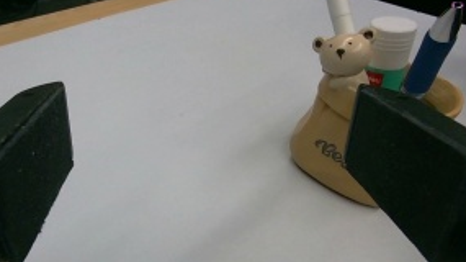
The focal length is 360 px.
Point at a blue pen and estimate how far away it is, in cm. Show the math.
Location: (442, 33)
Edge pixels: (423, 42), (446, 55)
Span in pixels = √((446 − 423)² + (55 − 42)²) = 26 px
Real span ≈ 1.1 cm
Depth = focal length × real span ÷ span in pixels = 360 × 1.1 ÷ 26 = 15.2 cm
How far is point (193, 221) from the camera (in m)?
0.222
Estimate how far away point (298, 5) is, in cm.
52.7
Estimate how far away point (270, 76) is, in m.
0.367
